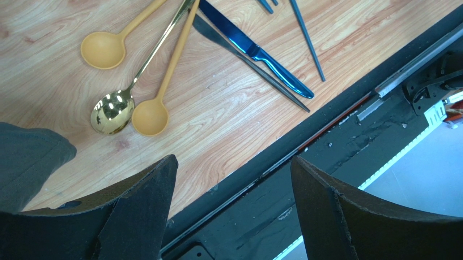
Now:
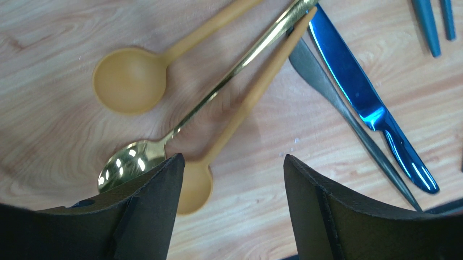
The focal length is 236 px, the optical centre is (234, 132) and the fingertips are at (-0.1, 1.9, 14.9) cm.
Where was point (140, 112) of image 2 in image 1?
[112, 67]
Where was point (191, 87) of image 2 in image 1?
[141, 51]
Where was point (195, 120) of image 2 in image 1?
[148, 72]
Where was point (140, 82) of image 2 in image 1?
[109, 50]
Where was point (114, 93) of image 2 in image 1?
[94, 57]
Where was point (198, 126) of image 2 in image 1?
[150, 76]
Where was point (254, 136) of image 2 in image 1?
[186, 77]
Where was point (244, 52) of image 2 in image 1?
[167, 26]
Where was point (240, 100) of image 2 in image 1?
[171, 55]
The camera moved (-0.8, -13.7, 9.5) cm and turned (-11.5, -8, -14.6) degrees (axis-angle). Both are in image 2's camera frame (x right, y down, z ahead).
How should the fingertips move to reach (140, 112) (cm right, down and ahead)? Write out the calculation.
Match in image 1: (112, 67)
Lens distortion: small
With the camera's turn undone = (112, 67) rotated by (11.5, 8, 14.6) degrees = (169, -8)
Disparity in y = -8 - 112 = -120 px
Pixels from centre = -8 - 132 = -140 px
Depth = (focal length × move down - pixels from centre × move ahead) / disparity = (236 × (-13.7) - (-140) × 9.5) / (-120) = (-3233.2 - (-1330)) / (-120) = -1903.2 / (-120) = 15.9 cm
Right of the camera = (x - centre x) × depth / focal length = (140 - 234) × 15.9 / 236 = -6.3 cm
Down from the camera = (y - centre y) × depth / focal length = (112 - 132) × 15.9 / 236 = -1.3 cm
From the fingertips = (right, down, depth) - fingertips = (-6.3, -1.3, 15.9) - (-0.1, 1.9, 14.9) = (-6.2, -3.2, 1.0) cm
Would closing now pinch that exact spot? no
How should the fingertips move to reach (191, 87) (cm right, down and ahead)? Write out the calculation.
Match in image 1: (141, 51)
Lens distortion: small
With the camera's turn undone = (141, 51) rotated by (11.5, 8, 14.6) degrees = (200, -21)
Disparity in y = -21 - 87 = -108 px
Pixels from centre = -21 - 132 = -153 px
Depth = (focal length × move down - pixels from centre × move ahead) / disparity = (236 × (-13.7) - (-153) × 9.5) / (-108) = (-3233.2 - (-1453.5)) / (-108) = -1779.7 / (-108) = 16.5 cm
Right of the camera = (x - centre x) × depth / focal length = (191 - 234) × 16.5 / 236 = -3.0 cm
Down from the camera = (y - centre y) × depth / focal length = (87 - 132) × 16.5 / 236 = -3.1 cm
From the fingertips = (right, down, depth) - fingertips = (-3.0, -3.1, 16.5) - (-0.1, 1.9, 14.9) = (-2.9, -5.0, 1.6) cm
Would closing now pinch that exact spot? no
